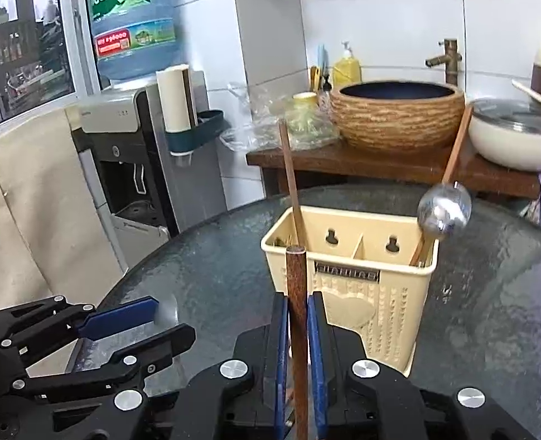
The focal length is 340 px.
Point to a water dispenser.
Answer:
[129,143]

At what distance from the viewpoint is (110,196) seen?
3.588 feet

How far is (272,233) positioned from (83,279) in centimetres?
105.6

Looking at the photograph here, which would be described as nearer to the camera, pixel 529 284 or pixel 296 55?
pixel 529 284

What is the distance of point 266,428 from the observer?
0.07 m

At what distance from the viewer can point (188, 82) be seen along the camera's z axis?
81.8cm

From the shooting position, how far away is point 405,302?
25.0 cm

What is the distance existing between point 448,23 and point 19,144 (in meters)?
1.40

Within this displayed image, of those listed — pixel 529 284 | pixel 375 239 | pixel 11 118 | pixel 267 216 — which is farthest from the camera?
pixel 11 118

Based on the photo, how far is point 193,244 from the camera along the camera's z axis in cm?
60.2

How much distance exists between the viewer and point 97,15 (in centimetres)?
75.8

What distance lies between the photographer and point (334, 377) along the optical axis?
78 millimetres

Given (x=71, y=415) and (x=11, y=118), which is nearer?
(x=71, y=415)

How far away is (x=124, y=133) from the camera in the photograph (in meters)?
0.88

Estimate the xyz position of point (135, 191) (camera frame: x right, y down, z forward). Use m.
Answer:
(-0.454, -0.094, 1.092)

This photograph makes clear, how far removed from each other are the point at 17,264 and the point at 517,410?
1.21m

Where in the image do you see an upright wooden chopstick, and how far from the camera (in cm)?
[297, 294], 12.1 cm

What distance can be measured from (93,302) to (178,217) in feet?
1.66

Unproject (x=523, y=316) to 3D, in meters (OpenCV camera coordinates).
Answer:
(0.315, 0.124, 0.333)
